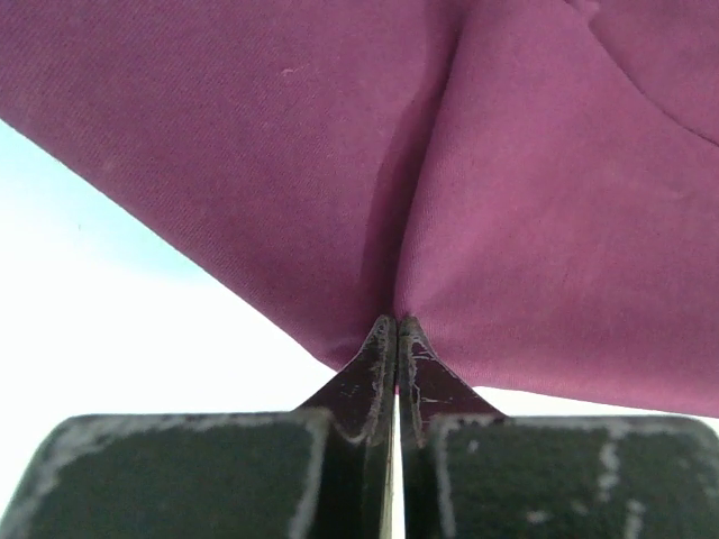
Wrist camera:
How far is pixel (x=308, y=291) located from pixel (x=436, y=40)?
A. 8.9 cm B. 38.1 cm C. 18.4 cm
A.
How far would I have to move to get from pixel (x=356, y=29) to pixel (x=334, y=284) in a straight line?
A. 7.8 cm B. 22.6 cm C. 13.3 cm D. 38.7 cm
A.
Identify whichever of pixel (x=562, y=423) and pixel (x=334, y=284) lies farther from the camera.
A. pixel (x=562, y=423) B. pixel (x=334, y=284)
B.
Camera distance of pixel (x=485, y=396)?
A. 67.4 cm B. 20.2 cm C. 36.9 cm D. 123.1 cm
B.
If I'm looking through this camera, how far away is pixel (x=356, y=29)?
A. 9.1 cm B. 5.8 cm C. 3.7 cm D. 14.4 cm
D.
